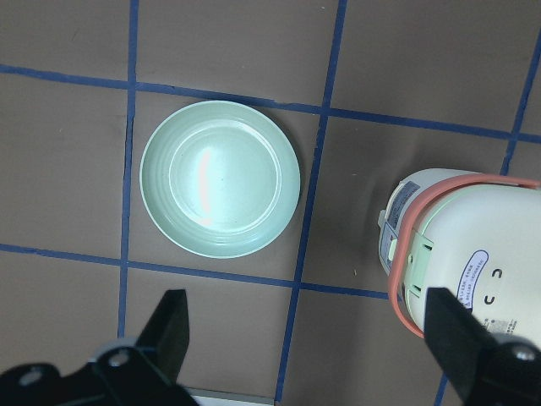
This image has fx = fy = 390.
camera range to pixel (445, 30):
47.6 cm.
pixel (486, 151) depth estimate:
50.0 cm.
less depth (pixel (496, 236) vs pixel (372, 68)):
Pixel (496, 236).
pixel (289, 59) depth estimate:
48.5 cm.
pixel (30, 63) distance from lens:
48.9 cm.
